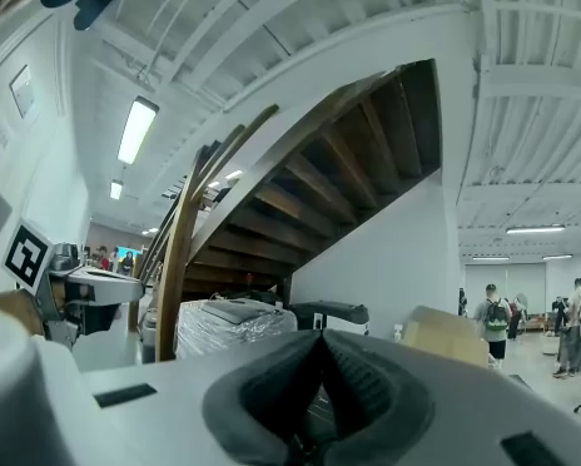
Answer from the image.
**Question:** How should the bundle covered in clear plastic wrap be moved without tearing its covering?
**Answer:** Support it from underneath

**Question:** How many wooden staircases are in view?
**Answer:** One

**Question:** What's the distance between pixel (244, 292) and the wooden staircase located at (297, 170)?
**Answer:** 1.3m

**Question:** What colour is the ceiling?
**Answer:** White

